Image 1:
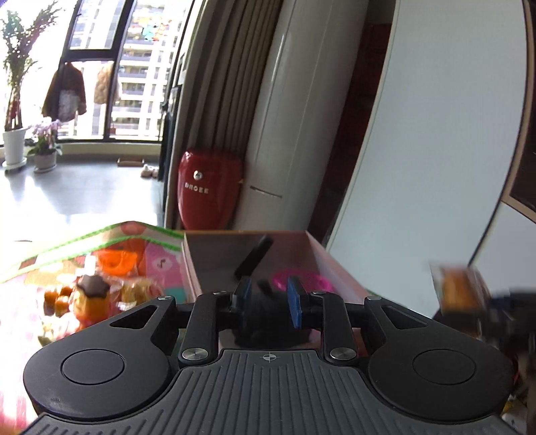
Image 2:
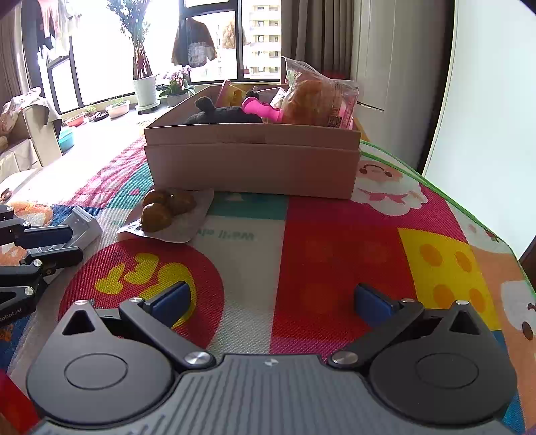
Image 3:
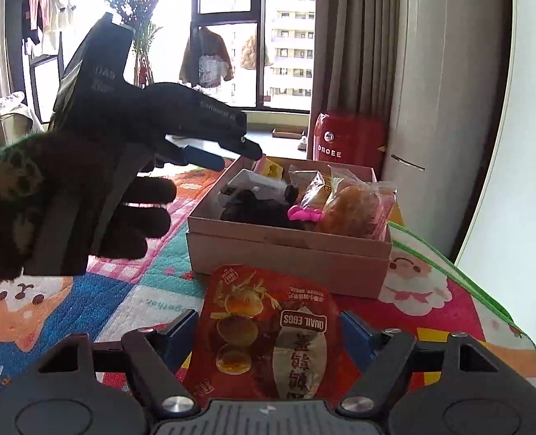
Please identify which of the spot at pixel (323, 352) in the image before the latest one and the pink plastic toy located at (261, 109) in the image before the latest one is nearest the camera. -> The spot at pixel (323, 352) in the image before the latest one sits closer.
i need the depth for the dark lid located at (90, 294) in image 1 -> The camera is 196 millimeters from the dark lid located at (90, 294) in image 1.
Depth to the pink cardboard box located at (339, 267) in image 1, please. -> The depth is 326 millimeters.
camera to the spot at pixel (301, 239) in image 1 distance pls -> It's roughly 384 millimeters from the lens.
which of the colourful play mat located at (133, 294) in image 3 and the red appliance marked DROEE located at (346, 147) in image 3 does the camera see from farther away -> The red appliance marked DROEE is deeper.
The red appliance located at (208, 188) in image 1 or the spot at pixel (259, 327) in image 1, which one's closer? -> The spot at pixel (259, 327) in image 1 is closer.
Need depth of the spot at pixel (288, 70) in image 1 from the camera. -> The spot at pixel (288, 70) in image 1 sits about 785 millimeters away.
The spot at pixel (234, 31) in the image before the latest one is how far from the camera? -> 2207 millimeters or so.
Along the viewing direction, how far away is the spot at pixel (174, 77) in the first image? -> It's 2167 millimeters away.
